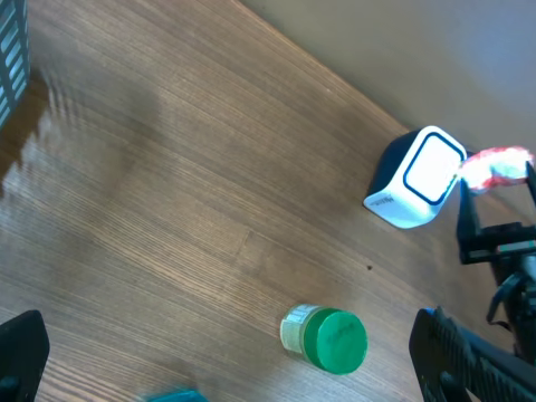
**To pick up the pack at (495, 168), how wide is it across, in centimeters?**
about 4.2 centimeters

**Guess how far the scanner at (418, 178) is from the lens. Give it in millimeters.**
about 476 millimeters

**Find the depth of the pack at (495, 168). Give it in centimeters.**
about 37.8 centimeters

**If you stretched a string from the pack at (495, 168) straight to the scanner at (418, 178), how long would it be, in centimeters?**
about 10.3 centimeters

